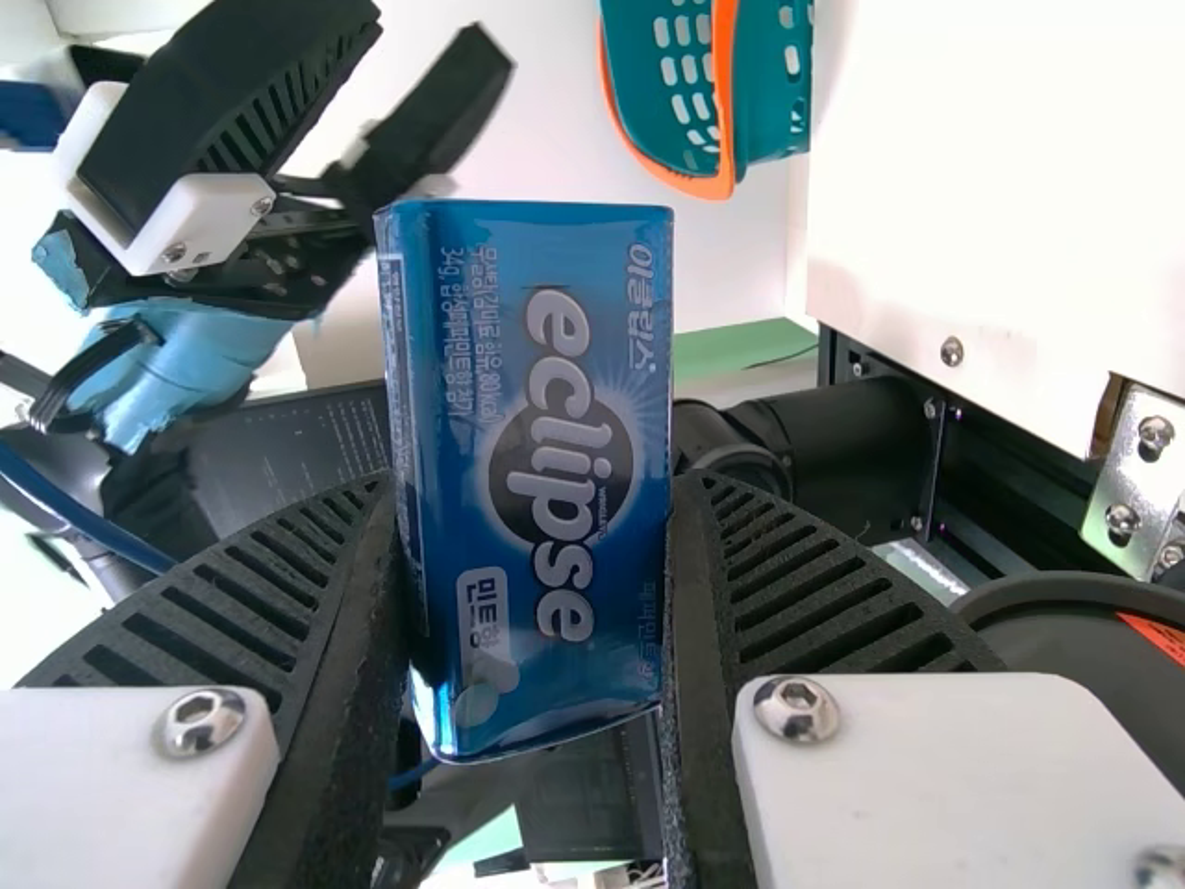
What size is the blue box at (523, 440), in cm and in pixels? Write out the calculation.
True size ≈ 7.2 cm
Opposite edges: (523, 202), (523, 749)
Size in pixels = 749 − 202 = 547 px
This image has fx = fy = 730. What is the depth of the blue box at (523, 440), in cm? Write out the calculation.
Distance = focal length × true size / size in pixels = 730 × 7.2 / 547 = 9.6 cm
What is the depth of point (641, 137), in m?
0.66
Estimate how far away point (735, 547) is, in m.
0.10
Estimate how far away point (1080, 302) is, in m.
0.29
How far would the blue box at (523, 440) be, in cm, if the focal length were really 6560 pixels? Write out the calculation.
Distance = focal length × true size / size in pixels = 6560 × 7.2 / 547 = 86.3 cm
